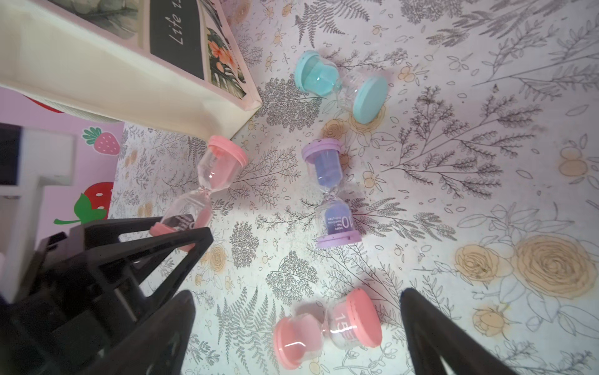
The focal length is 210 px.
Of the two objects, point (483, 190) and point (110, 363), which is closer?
point (110, 363)

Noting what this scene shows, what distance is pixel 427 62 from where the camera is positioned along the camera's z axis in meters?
0.209

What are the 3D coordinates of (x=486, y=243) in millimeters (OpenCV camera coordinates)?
(153, 45, 167)

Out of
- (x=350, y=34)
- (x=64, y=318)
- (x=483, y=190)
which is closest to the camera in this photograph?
(x=64, y=318)

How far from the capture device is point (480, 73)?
0.185 metres

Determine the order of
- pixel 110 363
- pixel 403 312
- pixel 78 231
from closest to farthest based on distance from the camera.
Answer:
pixel 110 363 < pixel 403 312 < pixel 78 231

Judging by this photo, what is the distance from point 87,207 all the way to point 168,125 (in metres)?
0.566

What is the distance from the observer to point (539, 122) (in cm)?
16.1

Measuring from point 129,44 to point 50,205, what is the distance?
0.634 m

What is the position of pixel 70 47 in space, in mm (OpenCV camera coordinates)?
(-209, -118, 195)

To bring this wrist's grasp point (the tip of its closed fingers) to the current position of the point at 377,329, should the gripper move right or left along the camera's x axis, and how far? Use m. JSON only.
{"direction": "right", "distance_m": 0.072}

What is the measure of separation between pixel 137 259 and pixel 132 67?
0.651 ft

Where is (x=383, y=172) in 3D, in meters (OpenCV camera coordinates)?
(0.091, -0.011, 0.217)

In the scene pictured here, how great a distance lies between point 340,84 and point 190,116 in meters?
0.223

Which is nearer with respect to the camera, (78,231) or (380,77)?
(78,231)

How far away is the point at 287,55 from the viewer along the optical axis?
1.035 feet

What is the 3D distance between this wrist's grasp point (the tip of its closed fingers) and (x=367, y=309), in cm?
12.6

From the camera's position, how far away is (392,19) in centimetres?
23.5

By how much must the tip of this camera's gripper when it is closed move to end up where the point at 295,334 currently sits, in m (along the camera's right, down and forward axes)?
(0.000, 0.090, 0.116)

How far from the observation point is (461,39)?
0.644ft

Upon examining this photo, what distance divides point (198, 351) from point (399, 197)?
0.363 meters

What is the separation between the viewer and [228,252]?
32.3 cm

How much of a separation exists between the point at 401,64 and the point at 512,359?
25.1 cm

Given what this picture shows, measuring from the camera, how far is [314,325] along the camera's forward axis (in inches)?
8.35

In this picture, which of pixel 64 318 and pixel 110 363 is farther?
pixel 64 318

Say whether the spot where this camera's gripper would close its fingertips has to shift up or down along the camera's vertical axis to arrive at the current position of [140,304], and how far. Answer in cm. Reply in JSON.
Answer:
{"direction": "down", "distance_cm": 2.2}

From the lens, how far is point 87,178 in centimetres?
62.6
